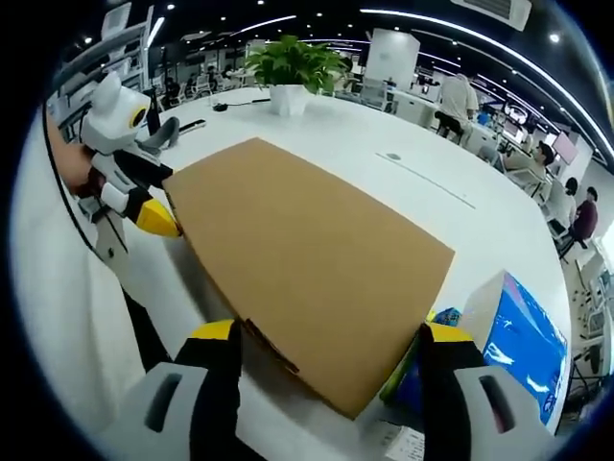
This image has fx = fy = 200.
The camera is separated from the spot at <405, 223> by 15.4 centimetres.
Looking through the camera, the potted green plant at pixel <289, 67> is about 48.7 centimetres away.
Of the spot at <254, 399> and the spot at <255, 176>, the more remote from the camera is the spot at <255, 176>.
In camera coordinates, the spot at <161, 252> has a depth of 22.3 centimetres.
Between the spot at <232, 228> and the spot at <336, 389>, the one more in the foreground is the spot at <336, 389>.
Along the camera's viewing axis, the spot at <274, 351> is 9.0 centimetres out.
